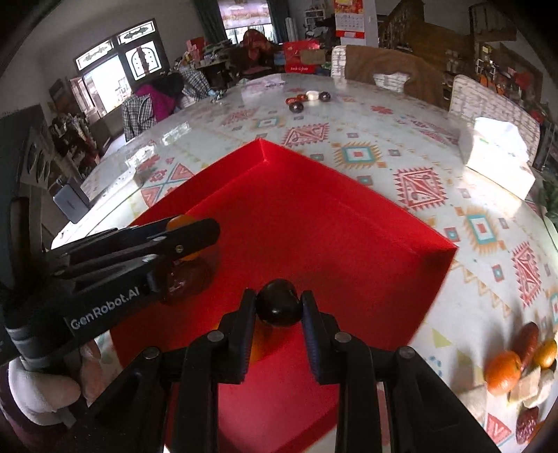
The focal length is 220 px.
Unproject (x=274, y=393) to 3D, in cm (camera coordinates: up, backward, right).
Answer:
(-9.8, -11.2, -0.1)

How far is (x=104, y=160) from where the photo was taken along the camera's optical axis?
0.463 meters

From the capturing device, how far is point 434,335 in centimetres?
11.5

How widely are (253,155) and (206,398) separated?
243 mm

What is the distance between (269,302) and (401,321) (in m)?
0.097

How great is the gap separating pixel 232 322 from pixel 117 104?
5.124 meters

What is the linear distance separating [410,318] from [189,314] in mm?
167

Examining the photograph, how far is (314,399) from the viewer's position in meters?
0.106

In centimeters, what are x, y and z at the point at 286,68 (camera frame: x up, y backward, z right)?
(214.2, -201.6, 13.6)

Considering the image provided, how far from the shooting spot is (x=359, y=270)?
15.4cm

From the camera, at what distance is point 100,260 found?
7.6cm

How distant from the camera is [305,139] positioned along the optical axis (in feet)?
0.937

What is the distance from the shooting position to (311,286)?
15.3 cm

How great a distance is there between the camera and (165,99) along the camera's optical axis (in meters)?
0.733

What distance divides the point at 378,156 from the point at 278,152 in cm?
13.4

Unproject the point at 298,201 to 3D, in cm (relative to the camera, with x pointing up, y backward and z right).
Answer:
(3.8, -20.5, 2.2)

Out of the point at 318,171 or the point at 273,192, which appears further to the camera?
the point at 273,192

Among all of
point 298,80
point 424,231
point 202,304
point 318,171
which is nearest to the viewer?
point 424,231

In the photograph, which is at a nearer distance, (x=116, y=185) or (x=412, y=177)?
(x=412, y=177)

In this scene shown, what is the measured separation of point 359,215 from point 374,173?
79 millimetres

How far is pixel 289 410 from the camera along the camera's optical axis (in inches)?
4.09

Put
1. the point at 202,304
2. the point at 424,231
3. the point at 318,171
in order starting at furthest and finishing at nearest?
the point at 318,171 → the point at 202,304 → the point at 424,231

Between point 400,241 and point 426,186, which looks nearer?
point 400,241
